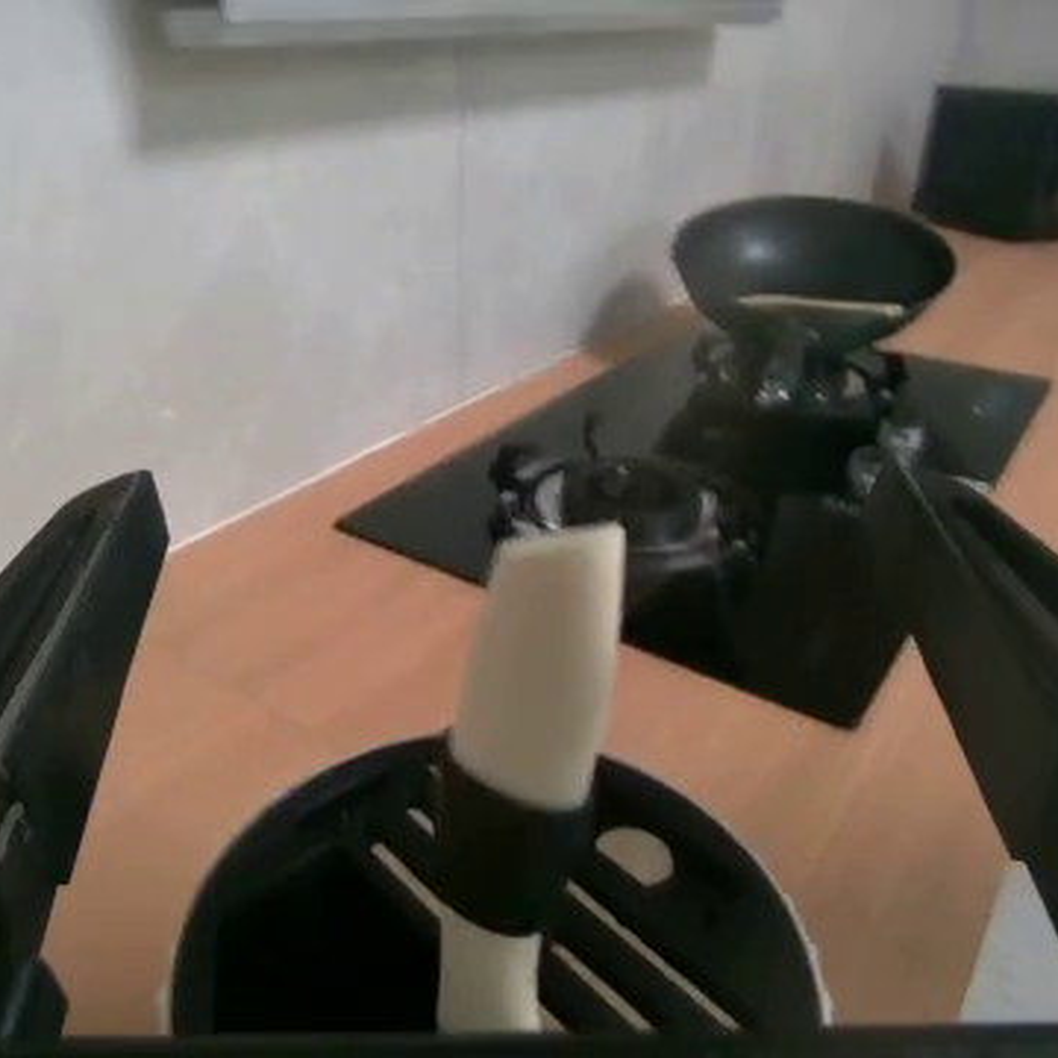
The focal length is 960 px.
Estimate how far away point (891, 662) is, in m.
0.58
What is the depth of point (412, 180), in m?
0.79
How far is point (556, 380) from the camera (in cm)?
103.3
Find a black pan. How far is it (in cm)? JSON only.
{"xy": [809, 248], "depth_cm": 103.6}
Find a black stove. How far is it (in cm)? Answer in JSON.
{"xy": [718, 451], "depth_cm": 82.3}
